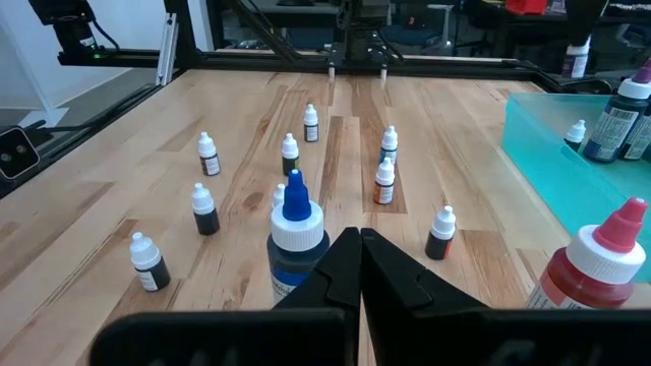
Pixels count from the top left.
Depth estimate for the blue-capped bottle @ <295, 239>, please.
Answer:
7 inches
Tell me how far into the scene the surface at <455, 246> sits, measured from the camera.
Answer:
11 inches
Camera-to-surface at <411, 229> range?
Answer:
12 inches
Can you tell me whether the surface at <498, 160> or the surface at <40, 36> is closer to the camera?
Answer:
The surface at <498, 160>
